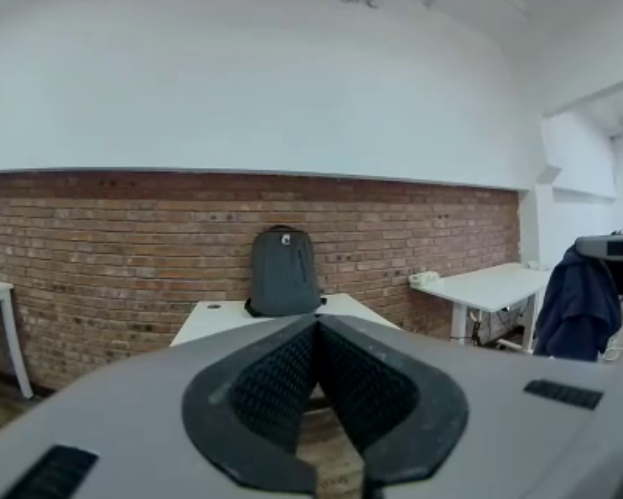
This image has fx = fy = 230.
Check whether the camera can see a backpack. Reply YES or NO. YES.
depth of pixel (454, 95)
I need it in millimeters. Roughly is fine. 1308mm.
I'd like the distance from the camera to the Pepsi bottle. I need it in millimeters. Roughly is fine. Not in view.
